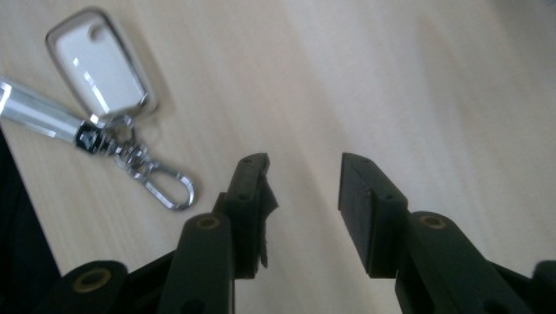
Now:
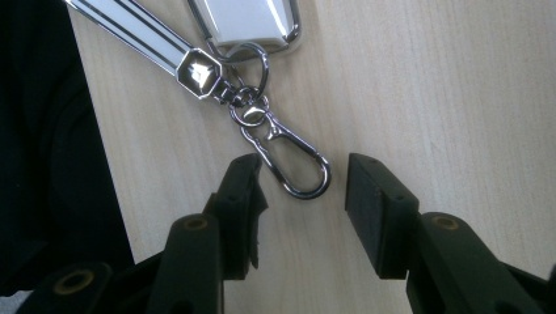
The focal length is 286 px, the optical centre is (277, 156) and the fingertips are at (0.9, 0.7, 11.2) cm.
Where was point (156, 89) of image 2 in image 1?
[67, 156]
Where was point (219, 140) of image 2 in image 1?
[118, 182]
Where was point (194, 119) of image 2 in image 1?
[98, 172]
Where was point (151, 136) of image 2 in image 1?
[69, 191]
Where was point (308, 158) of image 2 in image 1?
[182, 182]
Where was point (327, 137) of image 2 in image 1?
[191, 163]
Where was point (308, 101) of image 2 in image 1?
[173, 141]
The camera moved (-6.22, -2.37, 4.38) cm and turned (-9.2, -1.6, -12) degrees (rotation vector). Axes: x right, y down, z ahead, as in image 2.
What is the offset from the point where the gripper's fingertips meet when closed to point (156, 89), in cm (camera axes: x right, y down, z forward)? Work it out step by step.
In image 1: (67, 156)
Lens distortion: small
With the camera's turn undone = (67, 156) rotated by (9.2, 1.6, 12) degrees = (83, 67)
Shift in x = 83 − 156 = -73 px
Pixels from centre = 83 − 277 = -194 px
Depth = (focal length × move right − pixels from centre × move ahead) ÷ shift = (286 × (-6.22) − (-194) × 4.38) ÷ (-73) = (-1778.92 − (-849.72)) ÷ (-73) = -929.2 ÷ (-73) = 12.7 cm
Right of the camera = (x − centre x) × depth ÷ focal length = (156 − 277) × 12.7 ÷ 286 = -5.4 cm
Down from the camera = (y − centre y) × depth ÷ focal length = (89 − 156) × 12.7 ÷ 286 = -3.0 cm
From the fingertips = (right, down, depth) − fingertips = (-5.4, -3.0, 12.7) − (0.9, 0.7, 11.2) = (-6.3, -3.7, 1.5) cm
Between the fingers? no
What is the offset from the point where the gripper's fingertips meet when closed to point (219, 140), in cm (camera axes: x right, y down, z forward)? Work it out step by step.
In image 1: (118, 182)
Lens distortion: small
With the camera's turn undone = (118, 182) rotated by (9.2, 1.6, 12) degrees = (130, 104)
Shift in x = 130 − 219 = -89 px
Pixels from centre = 130 − 277 = -147 px
Depth = (focal length × move right − pixels from centre × move ahead) ÷ shift = (286 × (-6.22) − (-147) × 4.38) ÷ (-89) = (-1778.92 − (-643.86)) ÷ (-89) = -1135.06 ÷ (-89) = 12.8 cm
Right of the camera = (x − centre x) × depth ÷ focal length = (219 − 277) × 12.8 ÷ 286 = -2.6 cm
Down from the camera = (y − centre y) × depth ÷ focal length = (140 − 156) × 12.8 ÷ 286 = -0.7 cm
From the fingertips = (right, down, depth) − fingertips = (-2.6, -0.7, 12.8) − (0.9, 0.7, 11.2) = (-3.5, -1.4, 1.6) cm
Between the fingers? no
